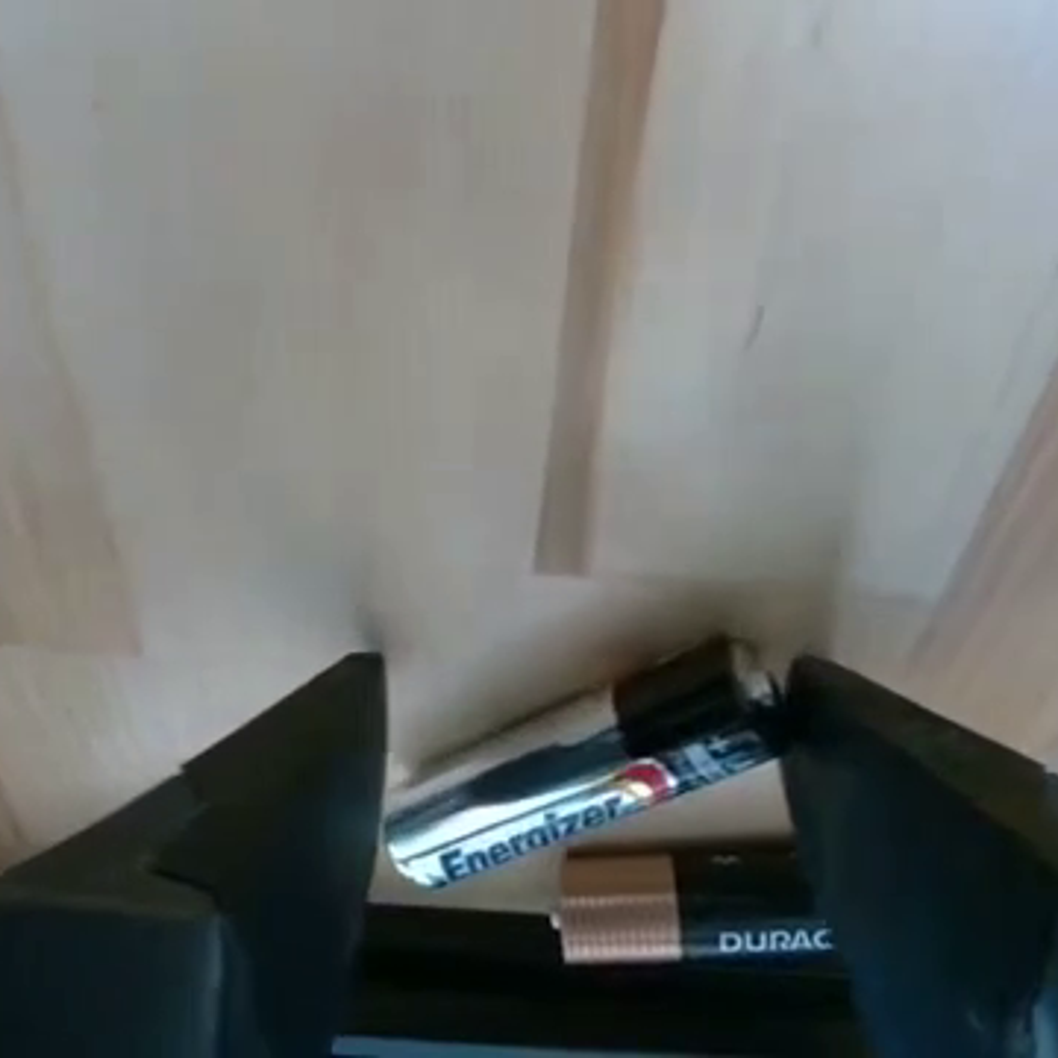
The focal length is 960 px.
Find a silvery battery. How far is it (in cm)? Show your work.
Location: (653, 736)
Edge pixels: (556, 703), (604, 823)
Span in the image = √((604 − 556)² + (823 − 703)²) = 129 px
Physical span ≈ 1.4 cm
Distance = focal length × physical span / span in the image = 960 × 1.4 / 129 = 10.4 cm
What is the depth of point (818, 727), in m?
0.092
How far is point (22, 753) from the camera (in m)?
0.132
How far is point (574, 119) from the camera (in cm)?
7.1
